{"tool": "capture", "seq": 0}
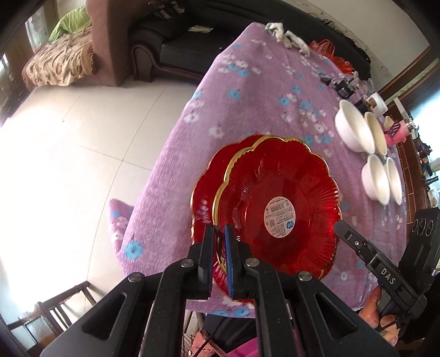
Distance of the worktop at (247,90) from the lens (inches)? 10.6 inches
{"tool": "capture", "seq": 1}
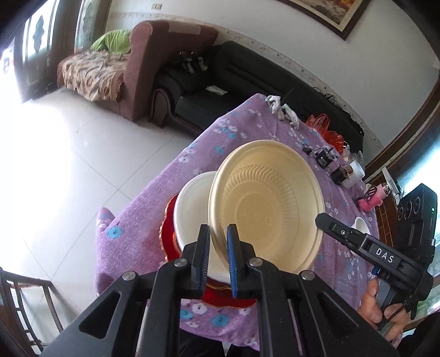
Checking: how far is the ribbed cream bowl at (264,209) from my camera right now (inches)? 7.4 inches
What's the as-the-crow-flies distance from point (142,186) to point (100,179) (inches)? 12.7 inches
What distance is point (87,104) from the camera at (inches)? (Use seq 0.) 37.3 inches
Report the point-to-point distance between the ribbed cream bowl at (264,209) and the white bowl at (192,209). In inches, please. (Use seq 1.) 3.2 inches
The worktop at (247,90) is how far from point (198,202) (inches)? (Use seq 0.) 9.1 inches
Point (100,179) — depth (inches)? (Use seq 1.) 38.3 inches
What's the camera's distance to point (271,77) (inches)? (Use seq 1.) 51.5 inches
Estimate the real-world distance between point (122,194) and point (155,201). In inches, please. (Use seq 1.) 35.9 inches
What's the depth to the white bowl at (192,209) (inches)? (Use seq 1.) 7.5 inches
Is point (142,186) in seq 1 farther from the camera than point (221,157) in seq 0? yes
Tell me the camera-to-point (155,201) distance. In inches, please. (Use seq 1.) 10.2 inches
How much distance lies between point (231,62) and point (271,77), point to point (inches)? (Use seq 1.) 16.1 inches
